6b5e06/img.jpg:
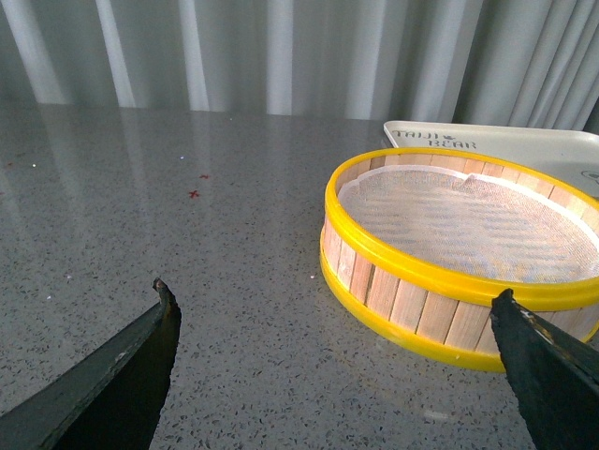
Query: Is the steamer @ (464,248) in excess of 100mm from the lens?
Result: yes
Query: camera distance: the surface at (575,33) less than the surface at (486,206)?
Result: no
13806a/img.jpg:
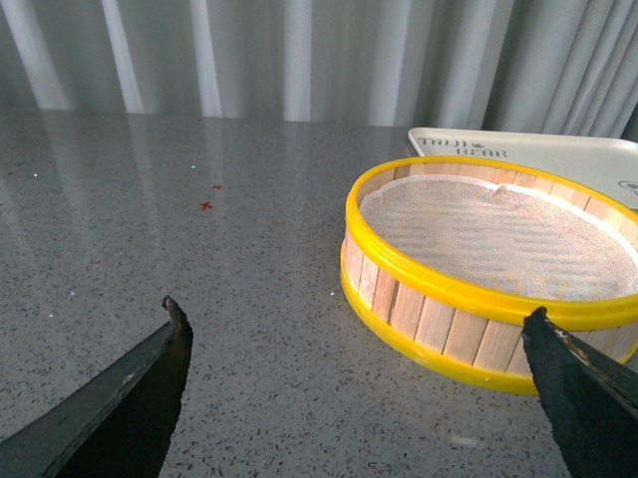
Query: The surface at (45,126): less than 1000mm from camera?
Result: yes
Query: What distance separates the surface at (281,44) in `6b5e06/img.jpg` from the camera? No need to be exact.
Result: I'd say 640mm.
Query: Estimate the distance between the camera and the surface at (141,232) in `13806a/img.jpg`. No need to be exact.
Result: Around 367mm.
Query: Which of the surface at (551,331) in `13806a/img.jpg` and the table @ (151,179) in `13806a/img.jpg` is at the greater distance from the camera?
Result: Probably the table @ (151,179) in `13806a/img.jpg`.
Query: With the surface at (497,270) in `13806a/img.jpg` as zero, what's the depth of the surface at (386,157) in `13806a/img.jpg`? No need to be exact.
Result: The surface at (386,157) in `13806a/img.jpg` is farther by 284mm.
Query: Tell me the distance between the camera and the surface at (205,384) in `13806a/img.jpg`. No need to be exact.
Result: Close to 227mm.
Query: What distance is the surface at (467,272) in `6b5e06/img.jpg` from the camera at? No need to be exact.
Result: Approximately 271mm.
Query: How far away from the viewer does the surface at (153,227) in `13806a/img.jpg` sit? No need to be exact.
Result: That's 377mm.
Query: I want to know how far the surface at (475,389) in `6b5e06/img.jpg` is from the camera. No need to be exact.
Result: Around 220mm.
